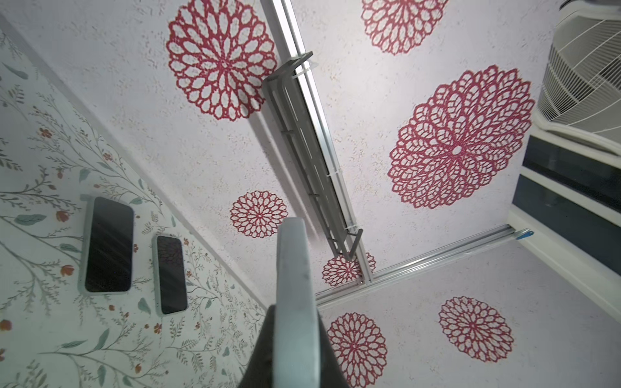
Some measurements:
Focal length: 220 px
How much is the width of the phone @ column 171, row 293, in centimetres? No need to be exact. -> Probably around 7 centimetres.
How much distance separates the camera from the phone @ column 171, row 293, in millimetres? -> I'd say 438 millimetres.
